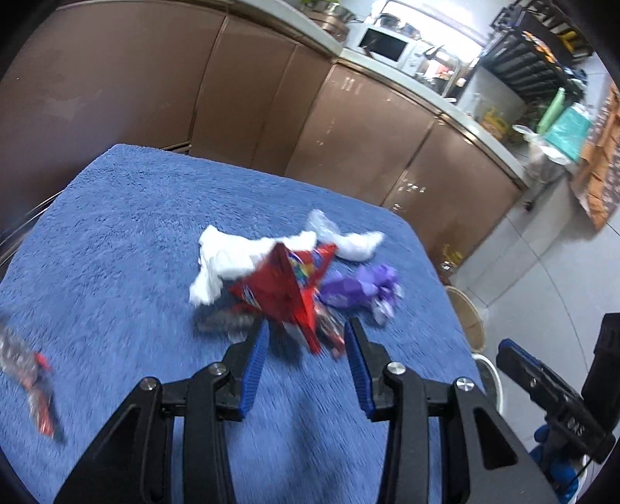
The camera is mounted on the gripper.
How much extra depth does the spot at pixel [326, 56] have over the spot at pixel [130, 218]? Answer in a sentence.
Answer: From the viewpoint, the spot at pixel [326, 56] is farther than the spot at pixel [130, 218] by approximately 0.417 m.
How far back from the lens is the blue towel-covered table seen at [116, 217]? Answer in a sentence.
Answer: From the lens, the blue towel-covered table seen at [116, 217] is about 0.198 m away.
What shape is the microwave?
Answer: Rectangular, like a box.
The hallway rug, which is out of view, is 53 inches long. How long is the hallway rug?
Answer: The hallway rug is 53 inches long.
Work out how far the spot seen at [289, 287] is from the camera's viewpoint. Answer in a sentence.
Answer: In camera coordinates, the spot seen at [289, 287] has a depth of 0.146 m.
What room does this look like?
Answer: It looks like a kitchen.
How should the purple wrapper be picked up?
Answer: Pinch it gently.
